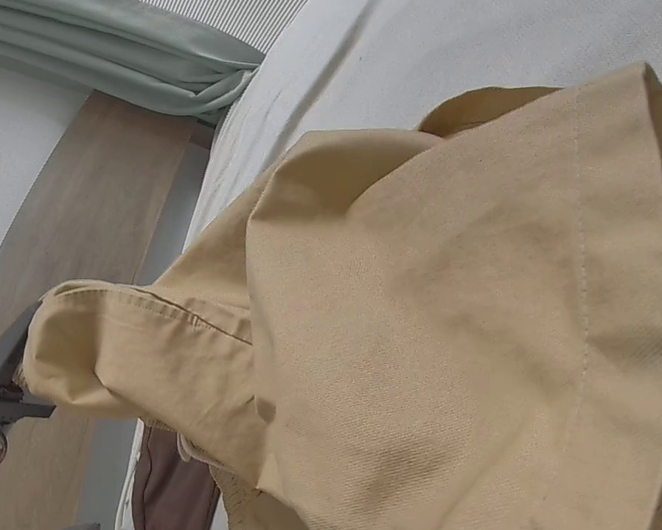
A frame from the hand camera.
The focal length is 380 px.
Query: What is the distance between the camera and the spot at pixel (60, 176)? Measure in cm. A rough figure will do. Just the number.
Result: 97
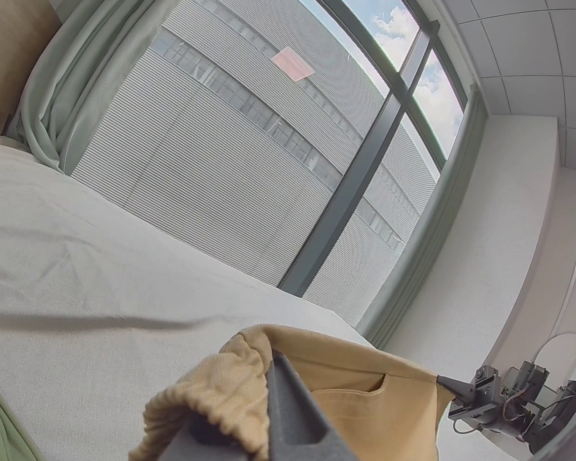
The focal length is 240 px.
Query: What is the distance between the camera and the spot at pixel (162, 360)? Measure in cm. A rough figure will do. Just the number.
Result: 27
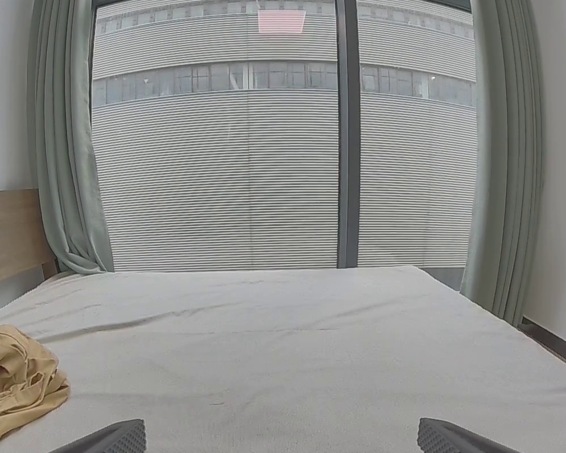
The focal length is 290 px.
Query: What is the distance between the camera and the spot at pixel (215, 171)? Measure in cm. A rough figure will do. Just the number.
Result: 153
